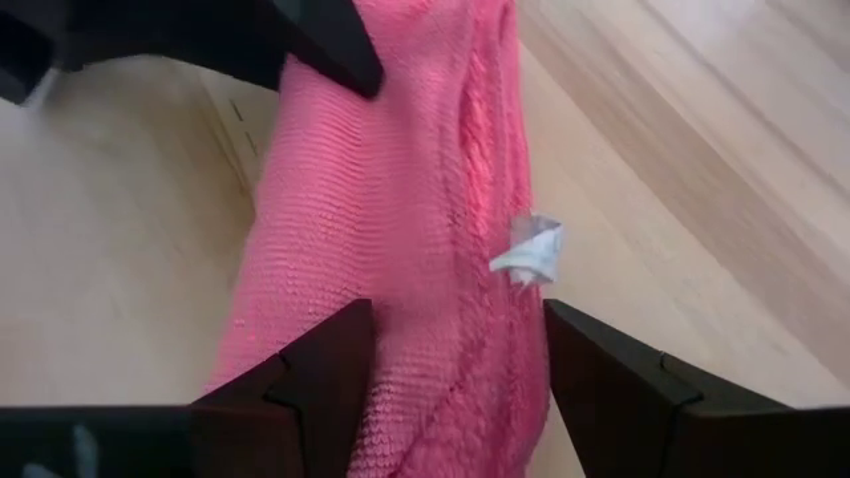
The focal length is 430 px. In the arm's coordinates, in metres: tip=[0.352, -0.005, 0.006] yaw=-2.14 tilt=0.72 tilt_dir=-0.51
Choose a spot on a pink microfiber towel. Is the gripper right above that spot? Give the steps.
Pink microfiber towel: pixel (393, 193)
Going straight down, the gripper lands at: (462, 314)
Gap right in the picture ≈ -0.017 m
Gap up in the picture ≈ 0.029 m
Picture right, in the arm's axes = (cos(yaw), sin(yaw)) = (cos(-2.14), sin(-2.14)) = (-0.539, -0.842)
Picture up, in the arm's axes = (-sin(yaw), cos(yaw)) = (0.842, -0.539)
Move = gap right · picture right + gap up · picture up = -0.017 · (-0.539, -0.842) + 0.029 · (0.842, -0.539) = (0.034, -0.001) m
New position = tip + move = (0.352, -0.005) + (0.034, -0.001) = (0.386, -0.006) m
Distance to move = √(0.034² + (-0.001)²) = 0.034 m
Lined up (within 0.02 m)? 0.034 ≥ 0.02, so no
